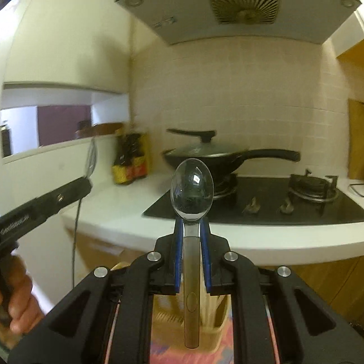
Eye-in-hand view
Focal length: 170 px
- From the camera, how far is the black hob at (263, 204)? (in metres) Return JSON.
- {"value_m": 0.478}
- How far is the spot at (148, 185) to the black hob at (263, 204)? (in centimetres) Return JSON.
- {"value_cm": 51.2}
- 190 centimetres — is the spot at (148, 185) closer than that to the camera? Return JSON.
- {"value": true}
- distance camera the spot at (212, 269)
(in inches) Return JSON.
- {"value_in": 2.9}
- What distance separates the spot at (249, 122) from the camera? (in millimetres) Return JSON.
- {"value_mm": 775}
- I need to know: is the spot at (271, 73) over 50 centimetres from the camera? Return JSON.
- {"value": true}
